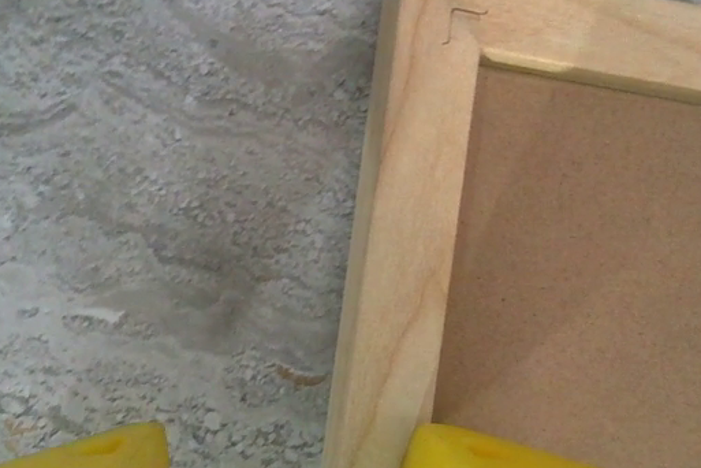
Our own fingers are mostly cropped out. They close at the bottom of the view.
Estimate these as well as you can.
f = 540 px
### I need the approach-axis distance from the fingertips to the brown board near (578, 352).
1.6 cm.

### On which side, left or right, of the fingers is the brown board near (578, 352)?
Right.

